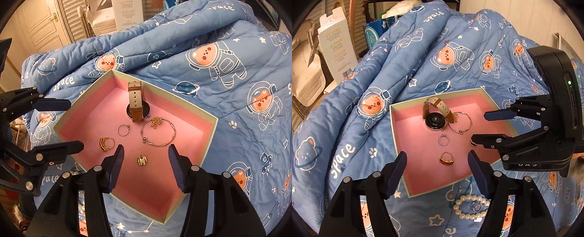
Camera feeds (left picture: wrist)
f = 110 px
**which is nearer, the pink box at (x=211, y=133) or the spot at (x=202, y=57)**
the pink box at (x=211, y=133)

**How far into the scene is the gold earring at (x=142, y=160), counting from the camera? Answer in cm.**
15.4 cm

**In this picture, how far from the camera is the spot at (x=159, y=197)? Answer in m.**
0.127 m

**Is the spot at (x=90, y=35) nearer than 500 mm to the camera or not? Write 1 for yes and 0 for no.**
0

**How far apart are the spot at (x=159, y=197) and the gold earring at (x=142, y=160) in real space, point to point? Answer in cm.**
6.2 cm

